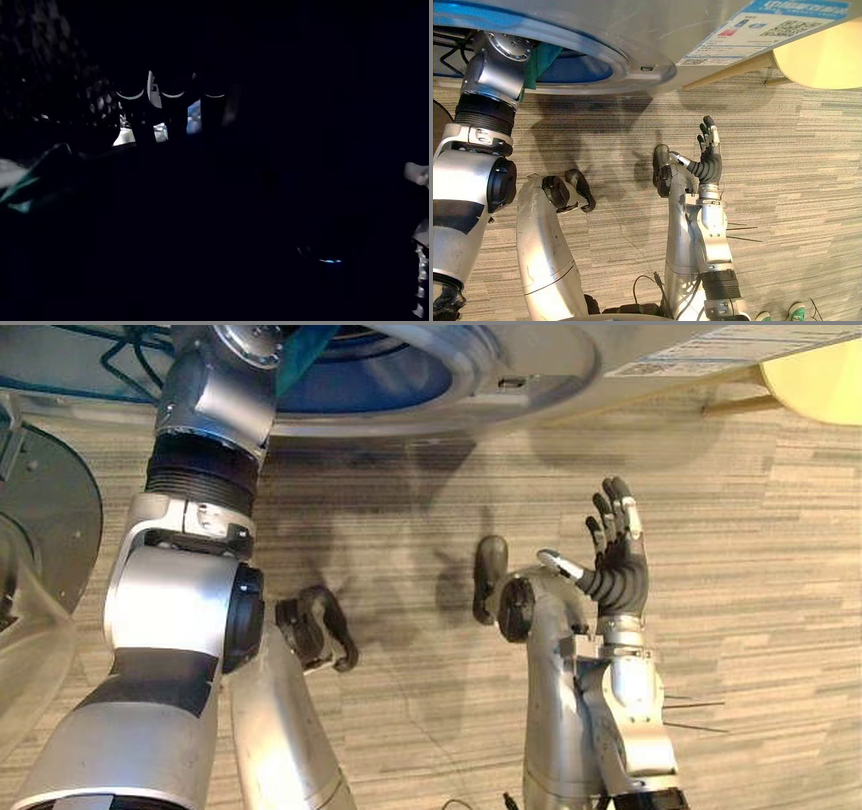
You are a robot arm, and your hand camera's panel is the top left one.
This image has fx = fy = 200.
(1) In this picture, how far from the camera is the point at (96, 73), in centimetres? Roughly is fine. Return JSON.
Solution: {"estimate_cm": 6}
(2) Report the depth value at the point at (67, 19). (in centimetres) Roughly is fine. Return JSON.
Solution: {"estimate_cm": 5}
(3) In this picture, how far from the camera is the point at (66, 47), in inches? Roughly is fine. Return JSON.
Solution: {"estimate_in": 2}
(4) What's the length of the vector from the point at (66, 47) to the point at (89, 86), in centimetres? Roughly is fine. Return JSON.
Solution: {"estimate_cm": 1}
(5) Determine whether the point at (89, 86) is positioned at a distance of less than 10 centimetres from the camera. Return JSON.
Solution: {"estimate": true}
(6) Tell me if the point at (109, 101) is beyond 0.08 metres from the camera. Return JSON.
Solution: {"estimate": false}
